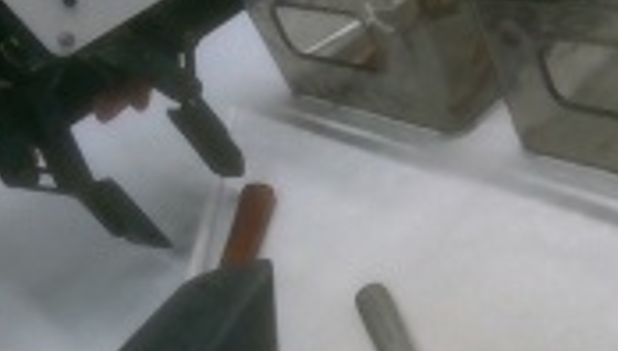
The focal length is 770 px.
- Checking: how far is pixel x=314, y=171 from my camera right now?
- 39.1 centimeters
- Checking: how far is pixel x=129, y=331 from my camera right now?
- 35.3 centimeters
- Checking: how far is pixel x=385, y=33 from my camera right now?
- 34.8 centimeters
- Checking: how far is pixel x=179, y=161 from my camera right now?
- 46.4 centimeters
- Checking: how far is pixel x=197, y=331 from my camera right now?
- 8.4 centimeters
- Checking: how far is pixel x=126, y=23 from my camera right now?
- 32.1 centimeters
